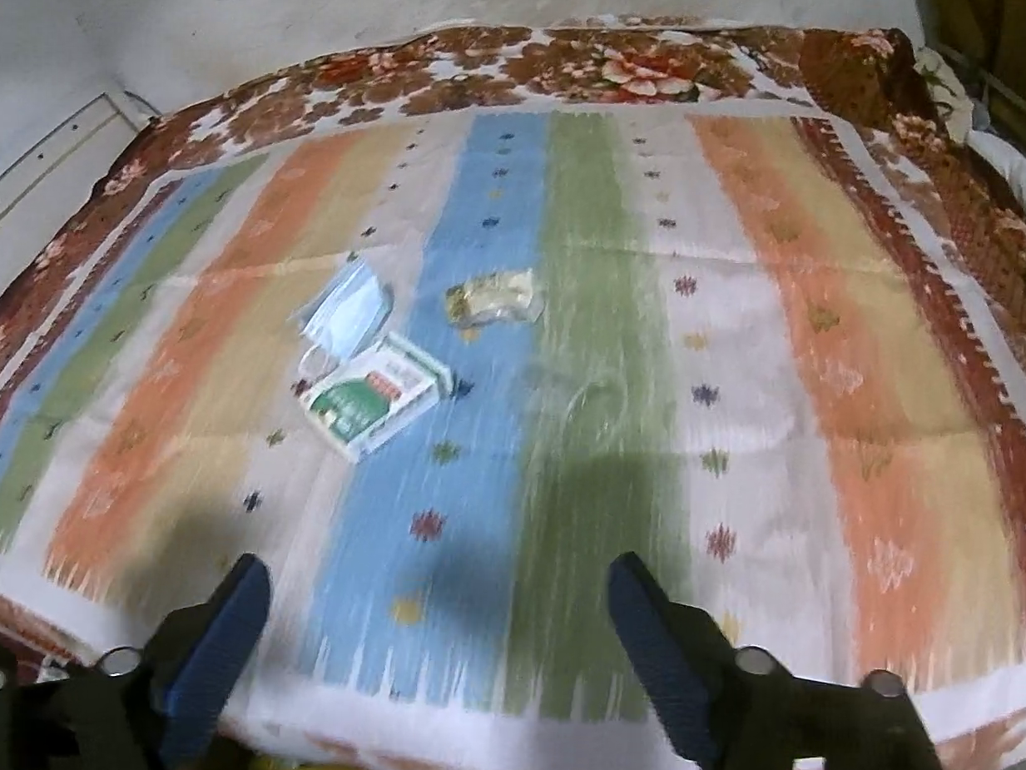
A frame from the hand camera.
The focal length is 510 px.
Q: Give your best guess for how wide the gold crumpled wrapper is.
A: 4.2 cm.
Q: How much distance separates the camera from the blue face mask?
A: 42.7 cm.
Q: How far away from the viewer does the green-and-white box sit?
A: 37.3 cm.
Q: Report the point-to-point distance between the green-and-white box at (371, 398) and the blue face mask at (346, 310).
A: 10.0 cm.
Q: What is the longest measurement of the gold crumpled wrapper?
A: 8.0 cm.
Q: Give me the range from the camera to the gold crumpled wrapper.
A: 41.4 cm.
